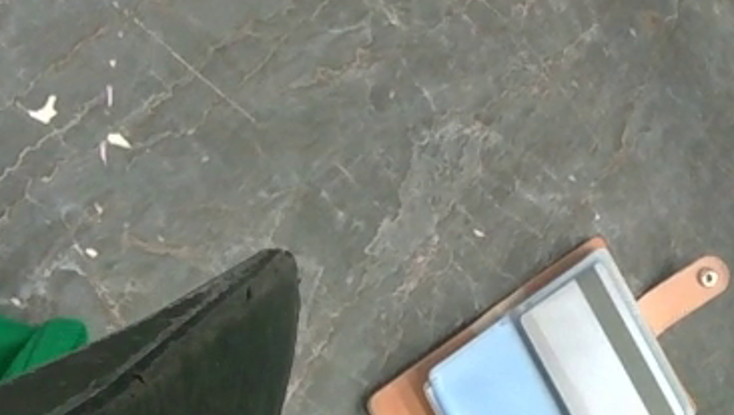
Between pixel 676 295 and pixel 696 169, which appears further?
pixel 696 169

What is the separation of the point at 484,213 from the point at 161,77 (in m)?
0.15

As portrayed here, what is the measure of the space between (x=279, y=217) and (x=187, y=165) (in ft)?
0.13

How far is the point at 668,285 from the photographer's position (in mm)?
440

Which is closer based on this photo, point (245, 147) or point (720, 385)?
point (245, 147)

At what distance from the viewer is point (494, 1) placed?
0.45 m

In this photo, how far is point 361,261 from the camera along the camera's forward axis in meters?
0.37

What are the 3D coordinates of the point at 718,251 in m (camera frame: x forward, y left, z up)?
(0.484, -0.206, -0.027)

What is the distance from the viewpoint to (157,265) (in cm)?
32.7

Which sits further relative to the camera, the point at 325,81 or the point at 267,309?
the point at 325,81

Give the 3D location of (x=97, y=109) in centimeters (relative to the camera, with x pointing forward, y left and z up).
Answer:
(33.3, 9.4, 3.6)

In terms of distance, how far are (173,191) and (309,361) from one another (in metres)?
0.08

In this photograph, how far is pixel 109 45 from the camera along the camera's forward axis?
34.2cm

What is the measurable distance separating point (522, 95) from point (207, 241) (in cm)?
18.4

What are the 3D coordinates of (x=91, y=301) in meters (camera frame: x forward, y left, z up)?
(0.313, 0.089, -0.031)

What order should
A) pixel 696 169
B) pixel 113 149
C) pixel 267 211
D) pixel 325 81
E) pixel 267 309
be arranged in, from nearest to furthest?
pixel 267 309, pixel 113 149, pixel 267 211, pixel 325 81, pixel 696 169

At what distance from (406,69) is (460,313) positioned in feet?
0.38

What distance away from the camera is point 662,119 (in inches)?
19.49

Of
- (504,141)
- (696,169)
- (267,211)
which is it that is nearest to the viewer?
(267,211)

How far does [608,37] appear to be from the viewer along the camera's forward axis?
491mm

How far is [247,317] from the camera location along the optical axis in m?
0.13

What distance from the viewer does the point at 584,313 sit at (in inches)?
15.35
